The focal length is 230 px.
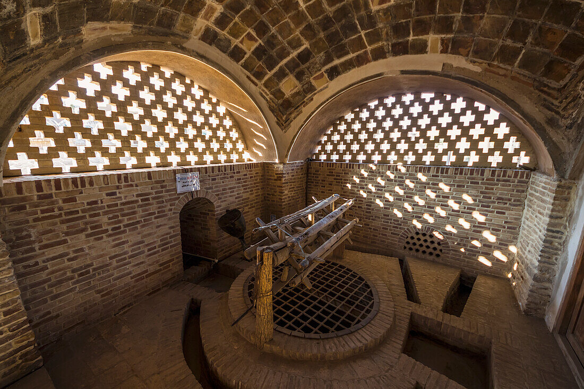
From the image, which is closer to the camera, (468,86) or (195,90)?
(468,86)

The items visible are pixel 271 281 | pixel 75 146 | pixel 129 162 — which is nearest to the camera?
pixel 271 281

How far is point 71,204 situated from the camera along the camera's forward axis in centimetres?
288

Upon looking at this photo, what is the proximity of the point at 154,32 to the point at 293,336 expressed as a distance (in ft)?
14.6

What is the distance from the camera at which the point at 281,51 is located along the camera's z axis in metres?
3.91

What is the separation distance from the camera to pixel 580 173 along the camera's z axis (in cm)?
303

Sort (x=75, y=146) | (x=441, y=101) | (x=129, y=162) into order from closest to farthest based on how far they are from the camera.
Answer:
(x=75, y=146) → (x=129, y=162) → (x=441, y=101)

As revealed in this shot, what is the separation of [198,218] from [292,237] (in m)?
3.15

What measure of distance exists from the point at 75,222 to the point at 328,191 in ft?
17.6

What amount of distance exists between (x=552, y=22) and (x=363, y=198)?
4187 millimetres

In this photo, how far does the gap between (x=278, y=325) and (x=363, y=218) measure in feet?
12.5

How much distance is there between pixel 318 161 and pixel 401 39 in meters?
3.67

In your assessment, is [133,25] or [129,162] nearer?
[133,25]

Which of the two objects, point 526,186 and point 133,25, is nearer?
point 133,25

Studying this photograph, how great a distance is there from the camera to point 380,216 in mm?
5867

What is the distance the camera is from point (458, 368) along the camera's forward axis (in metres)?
3.13

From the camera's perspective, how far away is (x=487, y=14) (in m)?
2.77

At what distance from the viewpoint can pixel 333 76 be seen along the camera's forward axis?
14.1 ft

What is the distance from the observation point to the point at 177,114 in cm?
461

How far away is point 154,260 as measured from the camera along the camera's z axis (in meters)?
3.93

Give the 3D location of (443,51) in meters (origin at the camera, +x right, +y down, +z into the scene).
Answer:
(2.25, -2.14, 3.42)

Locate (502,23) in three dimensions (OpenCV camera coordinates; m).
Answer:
(2.56, -2.09, 2.78)

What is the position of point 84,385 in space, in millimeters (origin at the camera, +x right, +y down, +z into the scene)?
(-2207, 2029, 2430)
